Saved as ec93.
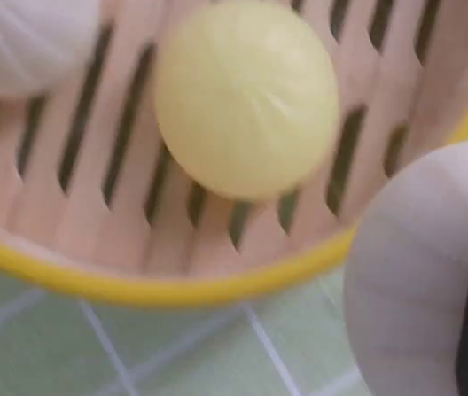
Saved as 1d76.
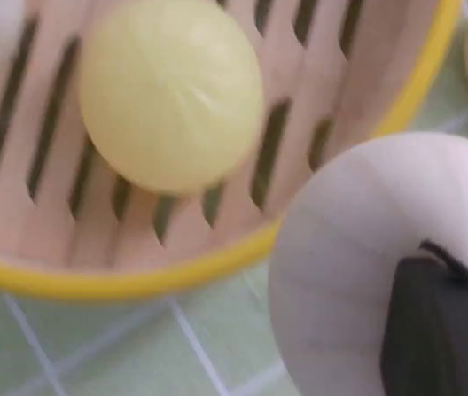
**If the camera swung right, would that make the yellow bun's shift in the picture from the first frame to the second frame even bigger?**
yes

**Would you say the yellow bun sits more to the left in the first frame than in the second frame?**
no

